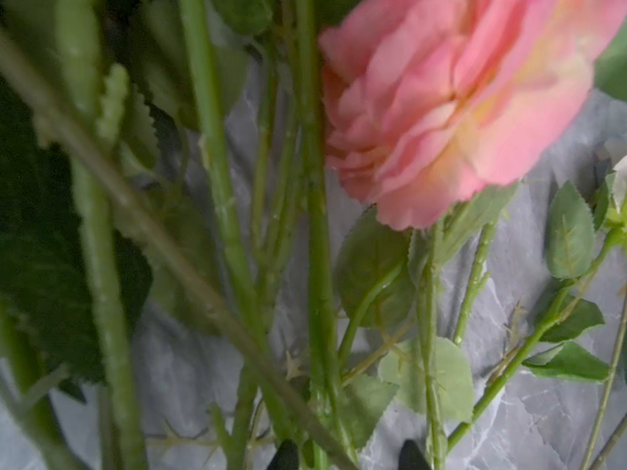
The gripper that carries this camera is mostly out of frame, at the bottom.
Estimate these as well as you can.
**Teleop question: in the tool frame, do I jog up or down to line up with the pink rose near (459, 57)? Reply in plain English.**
You'd move up.

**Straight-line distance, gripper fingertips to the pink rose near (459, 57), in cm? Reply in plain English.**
About 9.7 cm straight-line.

